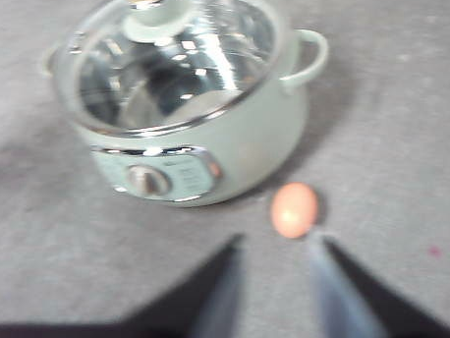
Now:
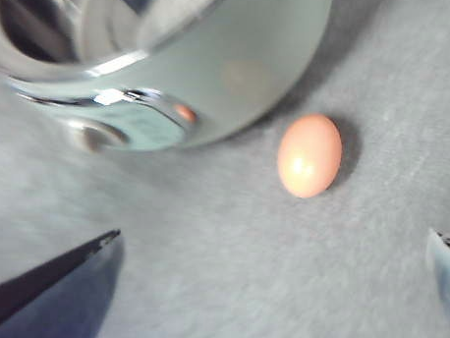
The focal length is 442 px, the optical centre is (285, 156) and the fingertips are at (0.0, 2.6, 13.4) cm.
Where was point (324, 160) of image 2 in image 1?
[305, 213]
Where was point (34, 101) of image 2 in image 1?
[105, 152]
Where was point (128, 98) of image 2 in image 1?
[181, 152]
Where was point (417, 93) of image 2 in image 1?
[363, 175]
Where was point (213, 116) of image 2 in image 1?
[232, 175]
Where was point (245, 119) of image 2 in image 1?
[250, 182]
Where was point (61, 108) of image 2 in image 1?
[131, 157]
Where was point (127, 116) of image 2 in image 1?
[178, 165]
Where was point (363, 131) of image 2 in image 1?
[329, 198]
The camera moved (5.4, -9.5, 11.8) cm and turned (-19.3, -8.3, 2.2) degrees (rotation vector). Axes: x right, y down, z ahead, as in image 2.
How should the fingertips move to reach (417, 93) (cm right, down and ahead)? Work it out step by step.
In image 1: (363, 175)
Lens distortion: small
With the camera's turn undone = (363, 175) rotated by (19.3, 8.3, -2.2) degrees = (435, 15)
Disparity in y = 15 - 93 = -78 px
Pixels from centre = 15 - 156 = -141 px
Depth = (focal length * move down - pixels from centre * move ahead) / disparity = (442 * (-9.5) - (-141) * 11.8) / (-78) = (-4199 - (-1663.8)) / (-78) = -2535.2 / (-78) = 32.5 cm
Right of the camera = (x - centre x) * depth / focal length = (417 - 285) * 32.5 / 442 = 9.7 cm
Down from the camera = (y - centre y) * depth / focal length = (93 - 156) * 32.5 / 442 = -4.6 cm
Offset = (right, down, depth) - fingertips = (9.7, -4.6, 32.5) - (0.0, 2.6, 13.4) = (9.7, -7.2, 19.1) cm
If I closed now, would that point be between the fingertips? no
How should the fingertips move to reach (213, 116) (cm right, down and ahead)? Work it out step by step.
In image 1: (232, 175)
Lens distortion: small
With the camera's turn undone = (232, 175) rotated by (19.3, 8.3, -2.2) degrees = (294, 23)
Disparity in y = 23 - 116 = -93 px
Pixels from centre = 23 - 156 = -133 px
Depth = (focal length * move down - pixels from centre * move ahead) / disparity = (442 * (-9.5) - (-133) * 11.8) / (-93) = (-4199 - (-1569.4)) / (-93) = -2629.6 / (-93) = 28.3 cm
Right of the camera = (x - centre x) * depth / focal length = (213 - 285) * 28.3 / 442 = -4.6 cm
Down from the camera = (y - centre y) * depth / focal length = (116 - 156) * 28.3 / 442 = -2.6 cm
Offset = (right, down, depth) - fingertips = (-4.6, -2.6, 28.3) - (0.0, 2.6, 13.4) = (-4.6, -5.2, 14.9) cm
If I closed now, would that point be between the fingertips? no
